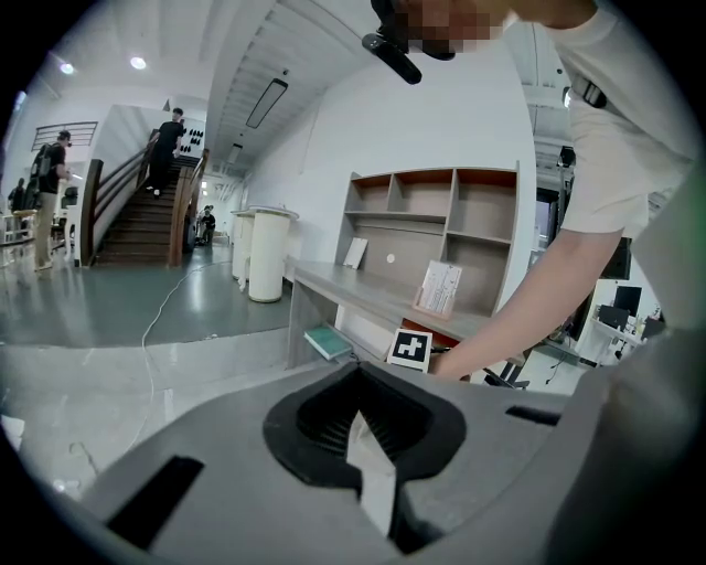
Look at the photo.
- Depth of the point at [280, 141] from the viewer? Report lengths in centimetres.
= 217.7
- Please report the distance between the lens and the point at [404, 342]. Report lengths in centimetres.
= 26.3
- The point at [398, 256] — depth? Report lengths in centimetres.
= 90.1
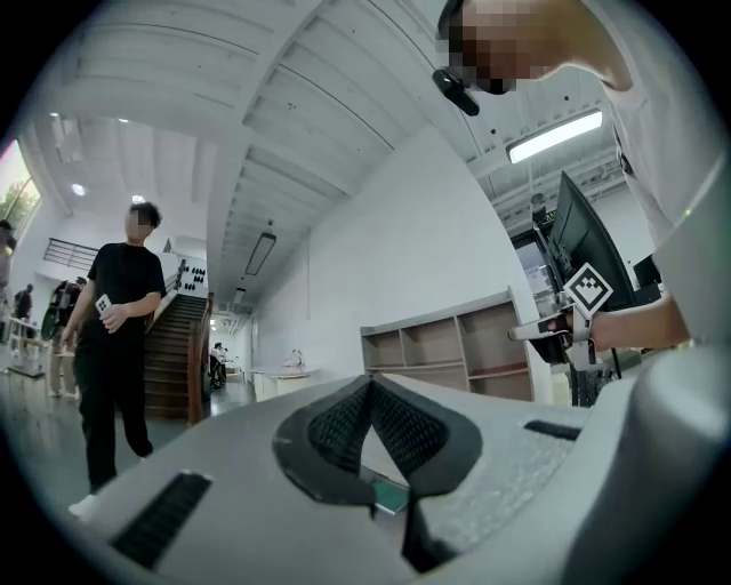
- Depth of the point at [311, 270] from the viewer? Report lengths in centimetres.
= 211.3
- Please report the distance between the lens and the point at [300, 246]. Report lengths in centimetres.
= 253.8
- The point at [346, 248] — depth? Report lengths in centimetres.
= 163.7
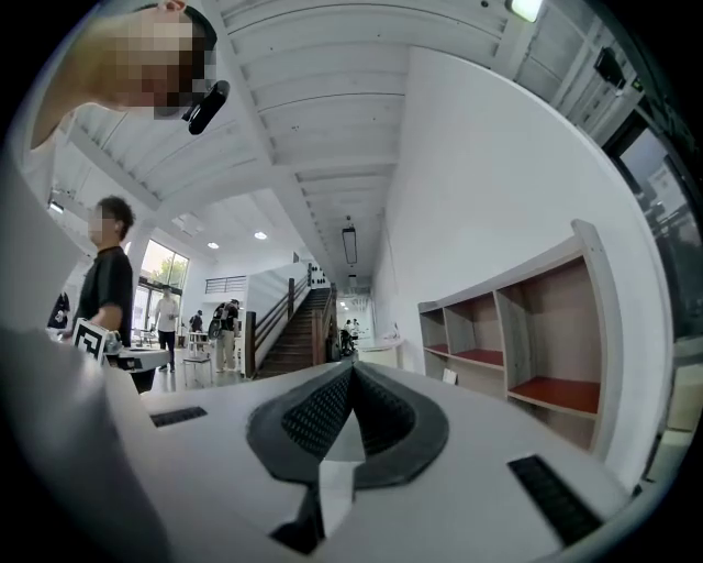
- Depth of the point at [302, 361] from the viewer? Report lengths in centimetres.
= 305.2
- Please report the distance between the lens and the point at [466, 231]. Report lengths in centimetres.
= 64.1
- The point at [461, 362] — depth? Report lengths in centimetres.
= 70.0
